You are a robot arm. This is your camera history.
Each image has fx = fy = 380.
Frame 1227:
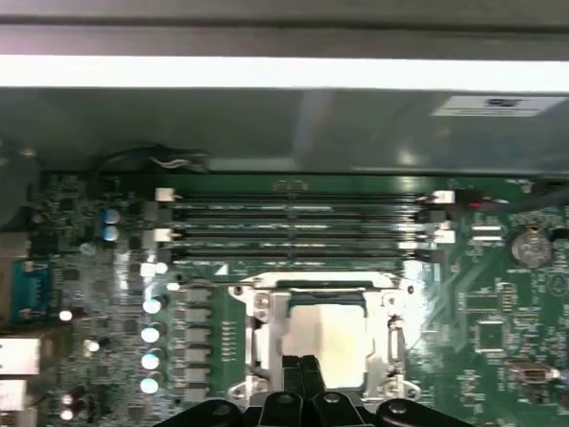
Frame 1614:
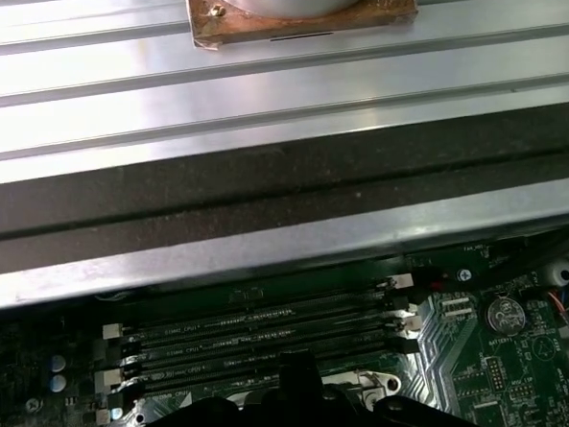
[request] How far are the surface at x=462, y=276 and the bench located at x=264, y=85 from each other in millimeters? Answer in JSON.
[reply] {"result_mm": 171}
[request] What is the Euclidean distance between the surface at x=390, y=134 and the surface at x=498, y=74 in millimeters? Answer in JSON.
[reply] {"result_mm": 258}
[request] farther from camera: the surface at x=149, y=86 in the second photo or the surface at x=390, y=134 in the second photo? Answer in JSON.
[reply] {"result": "surface at x=149, y=86 in the second photo"}
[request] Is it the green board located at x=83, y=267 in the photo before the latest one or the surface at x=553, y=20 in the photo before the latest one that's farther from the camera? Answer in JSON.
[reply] {"result": "green board located at x=83, y=267 in the photo before the latest one"}
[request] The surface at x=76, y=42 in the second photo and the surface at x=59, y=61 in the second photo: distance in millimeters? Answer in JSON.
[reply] {"result_mm": 18}
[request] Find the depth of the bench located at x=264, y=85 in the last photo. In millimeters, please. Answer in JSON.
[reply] {"result_mm": 255}
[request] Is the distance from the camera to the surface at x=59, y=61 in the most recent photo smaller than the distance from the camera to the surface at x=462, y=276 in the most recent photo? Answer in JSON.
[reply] {"result": false}
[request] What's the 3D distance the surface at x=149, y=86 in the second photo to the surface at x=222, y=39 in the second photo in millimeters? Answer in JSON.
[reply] {"result_mm": 58}
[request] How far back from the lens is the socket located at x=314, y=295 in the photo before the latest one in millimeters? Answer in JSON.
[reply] {"result_mm": 202}
